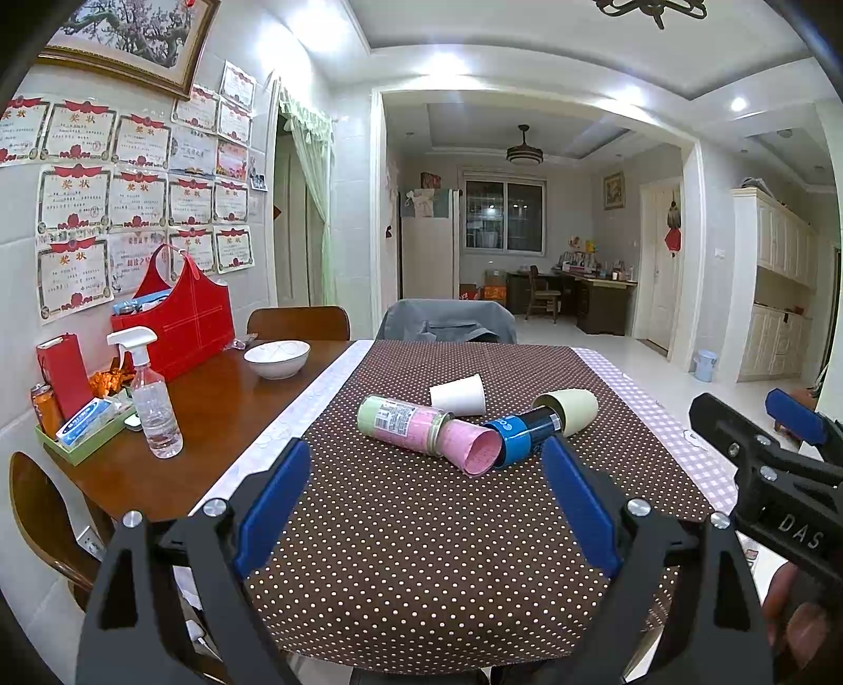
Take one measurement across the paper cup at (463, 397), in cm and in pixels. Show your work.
True size ≈ 8.8 cm
Edge pixels: (431, 403), (484, 394)
Apparent size = √((484 − 431)² + (403 − 394)²) = 54 px
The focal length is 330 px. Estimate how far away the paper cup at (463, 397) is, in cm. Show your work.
Depth = focal length × true size / apparent size = 330 × 8.8 / 54 = 53.8 cm
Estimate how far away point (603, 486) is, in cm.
7.9
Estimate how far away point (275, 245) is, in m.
2.243
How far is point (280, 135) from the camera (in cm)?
161.4
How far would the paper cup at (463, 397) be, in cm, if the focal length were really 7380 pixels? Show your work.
Depth = focal length × true size / apparent size = 7380 × 8.8 / 54 = 1202.7 cm
